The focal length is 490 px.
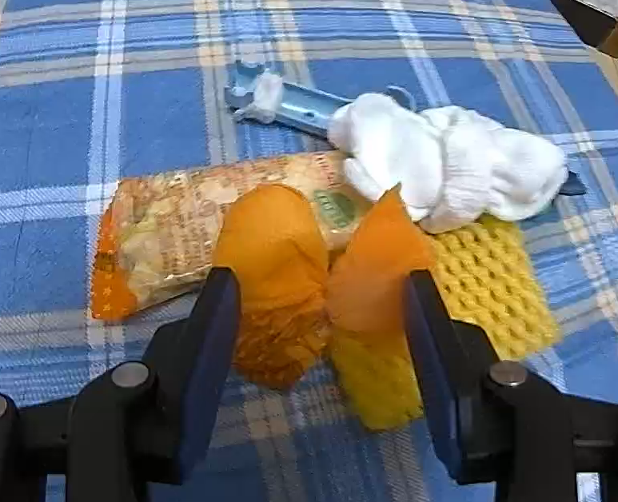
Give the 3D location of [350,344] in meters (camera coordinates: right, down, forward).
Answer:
(0.012, 0.028, 0.145)

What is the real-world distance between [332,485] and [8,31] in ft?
0.765

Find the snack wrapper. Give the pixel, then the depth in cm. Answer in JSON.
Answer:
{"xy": [190, 218], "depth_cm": 15.1}

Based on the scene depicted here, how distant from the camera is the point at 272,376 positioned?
142mm

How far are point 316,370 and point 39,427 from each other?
9.6cm

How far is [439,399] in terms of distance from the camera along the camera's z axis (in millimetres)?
86

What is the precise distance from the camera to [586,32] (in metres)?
1.177

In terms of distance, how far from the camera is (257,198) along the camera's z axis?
12.7cm

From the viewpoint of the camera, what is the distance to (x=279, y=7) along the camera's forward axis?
0.738 ft

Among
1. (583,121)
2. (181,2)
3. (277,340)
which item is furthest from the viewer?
(583,121)

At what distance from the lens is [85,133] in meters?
0.174

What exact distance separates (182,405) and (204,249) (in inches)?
2.89

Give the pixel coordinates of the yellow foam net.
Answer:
[493,281]

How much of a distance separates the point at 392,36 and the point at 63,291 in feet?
0.641

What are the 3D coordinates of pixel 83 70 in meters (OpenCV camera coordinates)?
(-0.099, -0.074, 0.186)

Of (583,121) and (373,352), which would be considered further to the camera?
(583,121)

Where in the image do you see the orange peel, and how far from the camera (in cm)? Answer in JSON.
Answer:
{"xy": [273, 266], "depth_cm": 12.6}

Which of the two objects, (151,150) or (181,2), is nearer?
(151,150)

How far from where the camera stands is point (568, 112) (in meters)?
0.238

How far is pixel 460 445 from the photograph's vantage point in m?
0.074
